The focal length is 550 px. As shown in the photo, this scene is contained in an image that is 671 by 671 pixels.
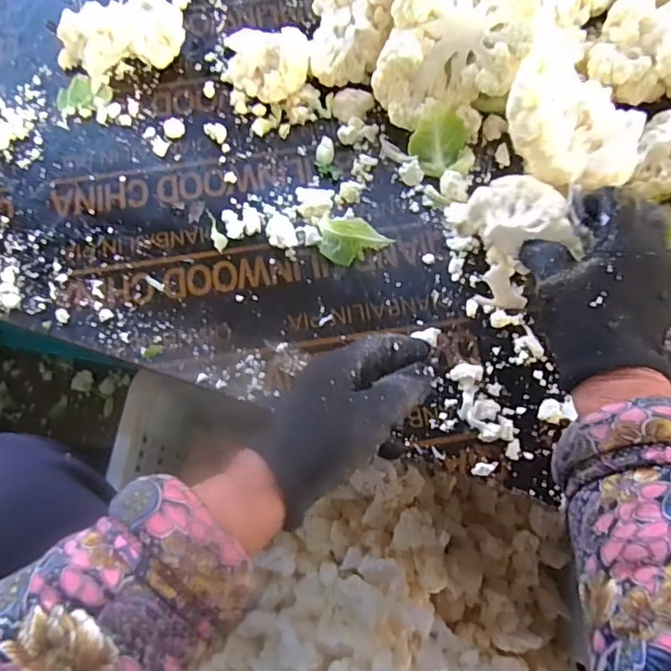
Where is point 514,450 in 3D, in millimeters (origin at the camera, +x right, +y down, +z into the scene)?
(141, 91, 438)

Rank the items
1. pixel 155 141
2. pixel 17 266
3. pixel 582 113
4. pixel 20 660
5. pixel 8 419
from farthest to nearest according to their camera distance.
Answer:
1. pixel 8 419
2. pixel 155 141
3. pixel 17 266
4. pixel 582 113
5. pixel 20 660

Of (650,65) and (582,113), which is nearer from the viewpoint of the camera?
(582,113)

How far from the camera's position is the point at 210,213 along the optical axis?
49.3 centimetres

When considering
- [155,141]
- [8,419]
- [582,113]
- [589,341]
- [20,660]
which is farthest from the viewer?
[8,419]

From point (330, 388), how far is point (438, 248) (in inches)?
8.92

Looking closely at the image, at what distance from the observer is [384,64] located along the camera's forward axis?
0.488 meters

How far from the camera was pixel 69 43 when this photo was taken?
521 mm

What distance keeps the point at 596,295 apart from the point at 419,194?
206 mm

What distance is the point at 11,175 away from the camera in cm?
50.3

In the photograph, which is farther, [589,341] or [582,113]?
[582,113]

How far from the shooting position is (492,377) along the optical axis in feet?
1.499

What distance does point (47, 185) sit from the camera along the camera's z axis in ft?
1.642

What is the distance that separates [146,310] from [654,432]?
0.381m

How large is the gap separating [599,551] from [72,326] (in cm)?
41.8

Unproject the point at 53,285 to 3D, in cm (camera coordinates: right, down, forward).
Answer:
(-24.7, -4.4, 46.7)

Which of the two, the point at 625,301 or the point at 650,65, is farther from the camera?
the point at 650,65

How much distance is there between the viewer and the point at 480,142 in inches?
20.90

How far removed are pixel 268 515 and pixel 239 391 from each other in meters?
0.163

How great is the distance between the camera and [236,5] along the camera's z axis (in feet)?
1.891

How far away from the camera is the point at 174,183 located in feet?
1.662

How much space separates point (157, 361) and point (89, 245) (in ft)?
0.425

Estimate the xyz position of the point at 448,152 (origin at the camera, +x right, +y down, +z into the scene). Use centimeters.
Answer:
(10.4, -17.0, 51.5)
